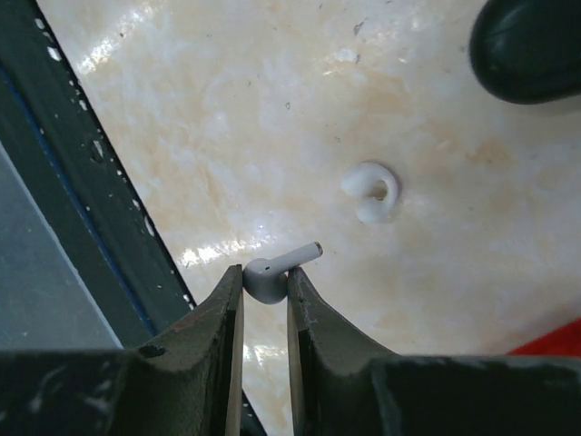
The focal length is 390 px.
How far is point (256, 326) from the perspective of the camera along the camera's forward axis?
0.264 metres

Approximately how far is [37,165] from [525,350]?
0.340 metres

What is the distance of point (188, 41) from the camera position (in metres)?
0.197

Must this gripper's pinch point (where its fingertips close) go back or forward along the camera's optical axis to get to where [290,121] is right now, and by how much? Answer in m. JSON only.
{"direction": "forward", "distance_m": 0.040}

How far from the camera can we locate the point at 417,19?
0.147 m

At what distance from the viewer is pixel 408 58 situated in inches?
6.07

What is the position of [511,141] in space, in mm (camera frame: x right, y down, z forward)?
(83, -29, 150)

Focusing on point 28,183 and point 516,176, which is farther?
point 28,183

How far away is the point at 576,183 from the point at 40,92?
313mm

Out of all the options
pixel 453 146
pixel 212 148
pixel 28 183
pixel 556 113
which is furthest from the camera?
pixel 28 183

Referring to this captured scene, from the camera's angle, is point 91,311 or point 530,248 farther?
point 91,311

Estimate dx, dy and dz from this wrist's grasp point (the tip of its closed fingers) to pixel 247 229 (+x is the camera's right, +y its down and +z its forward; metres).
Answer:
(-0.017, -0.015, 0.083)

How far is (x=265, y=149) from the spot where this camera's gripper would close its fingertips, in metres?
0.078

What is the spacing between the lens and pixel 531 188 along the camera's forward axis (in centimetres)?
15.3

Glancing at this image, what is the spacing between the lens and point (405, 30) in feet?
0.494

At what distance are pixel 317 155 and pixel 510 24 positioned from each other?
0.307 ft

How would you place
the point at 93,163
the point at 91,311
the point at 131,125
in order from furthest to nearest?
the point at 91,311 > the point at 93,163 > the point at 131,125

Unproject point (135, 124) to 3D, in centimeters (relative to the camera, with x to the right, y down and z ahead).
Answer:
(-9.5, -5.7, 23.8)

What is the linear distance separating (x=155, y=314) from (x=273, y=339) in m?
0.110

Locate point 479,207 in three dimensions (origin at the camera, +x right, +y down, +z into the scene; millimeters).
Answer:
(79, -4, 165)

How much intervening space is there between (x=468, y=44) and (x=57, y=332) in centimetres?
45.7

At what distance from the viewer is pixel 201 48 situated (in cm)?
19.5

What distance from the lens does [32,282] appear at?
0.390 meters

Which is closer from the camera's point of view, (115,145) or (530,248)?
(530,248)

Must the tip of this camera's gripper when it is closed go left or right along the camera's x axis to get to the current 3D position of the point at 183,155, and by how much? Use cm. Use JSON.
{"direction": "left", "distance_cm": 5.5}

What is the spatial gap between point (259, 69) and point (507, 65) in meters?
0.106

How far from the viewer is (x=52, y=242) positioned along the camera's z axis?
33.7cm
